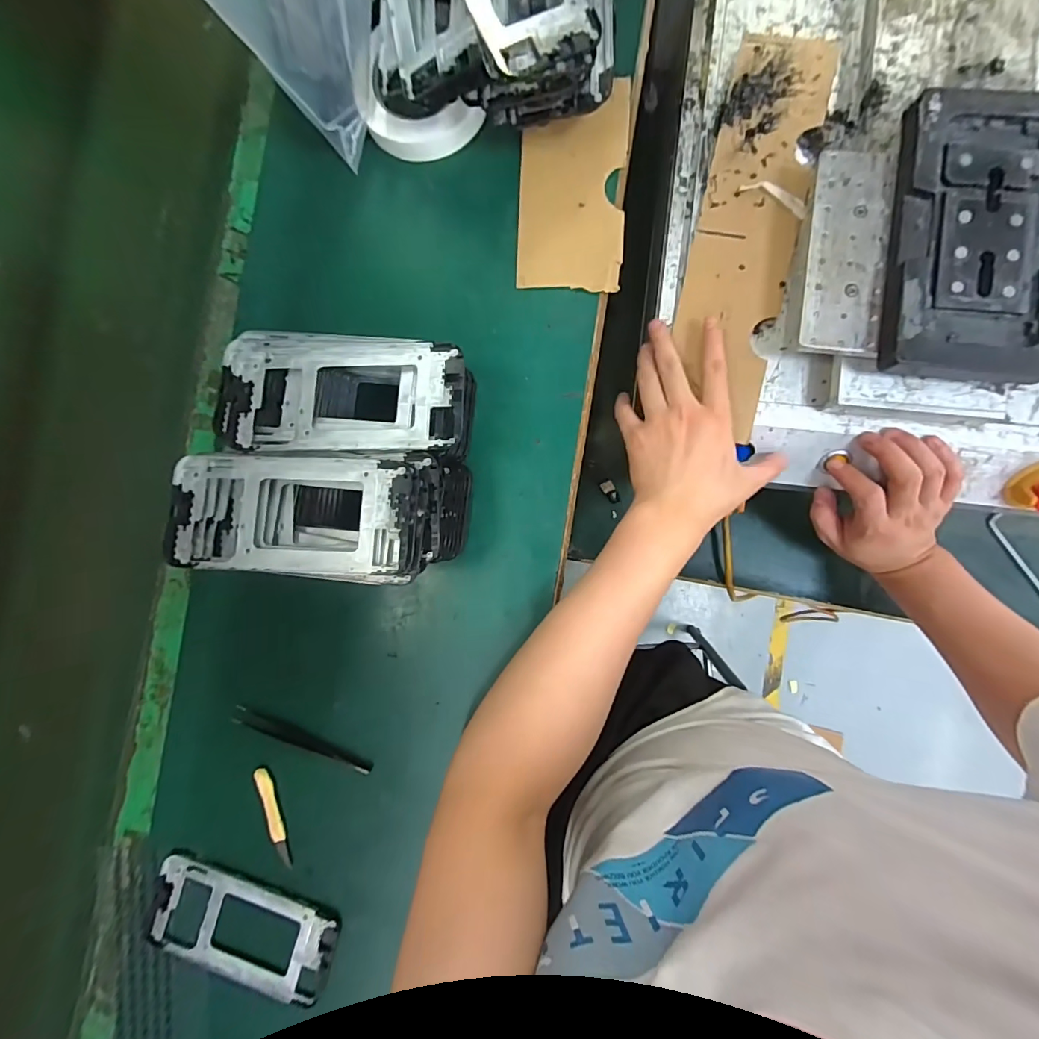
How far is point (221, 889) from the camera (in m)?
0.370
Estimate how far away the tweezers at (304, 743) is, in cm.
37.5
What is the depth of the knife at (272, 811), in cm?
37.6
